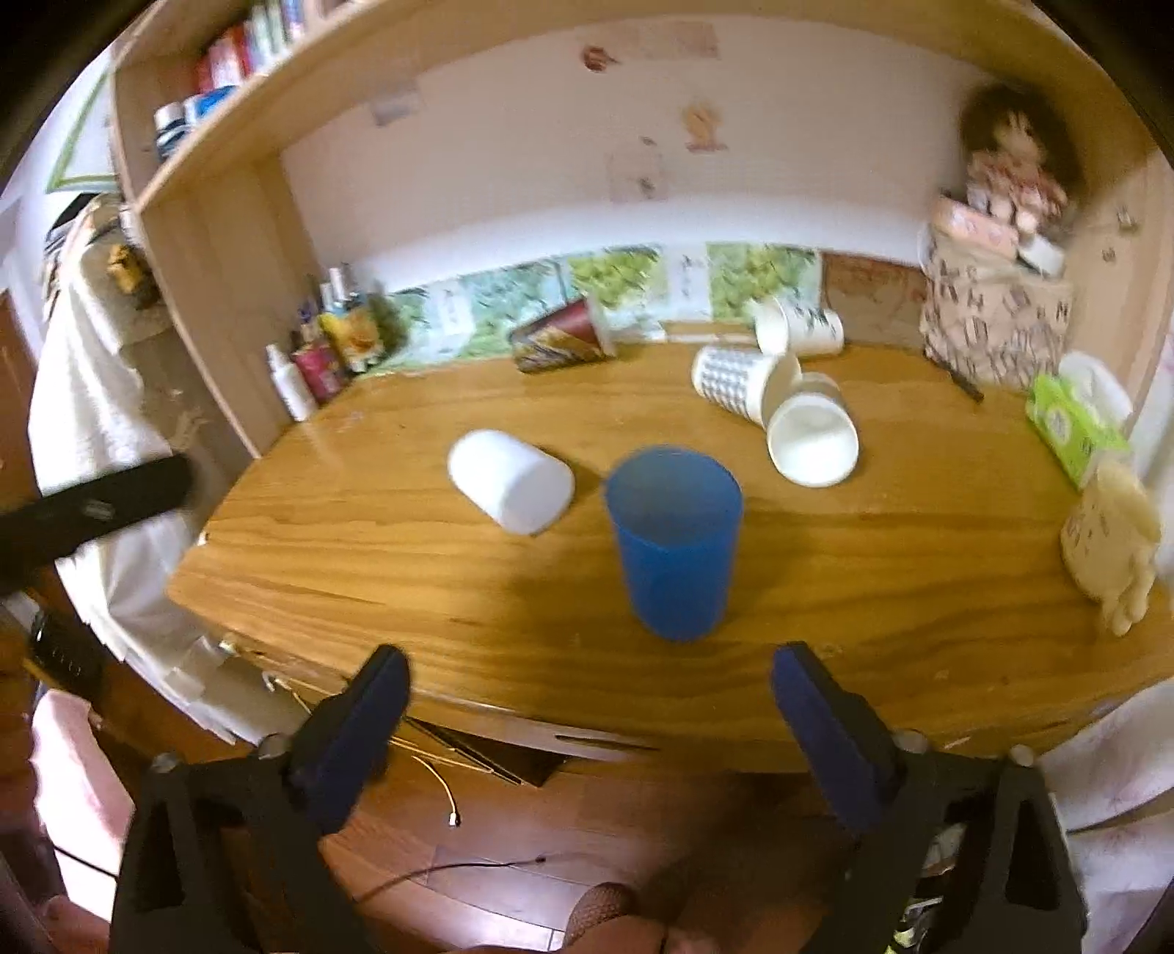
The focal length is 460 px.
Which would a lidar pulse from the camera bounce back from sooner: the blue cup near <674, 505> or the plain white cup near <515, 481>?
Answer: the blue cup
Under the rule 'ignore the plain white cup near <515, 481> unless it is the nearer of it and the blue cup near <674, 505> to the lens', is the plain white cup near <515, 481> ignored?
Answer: yes
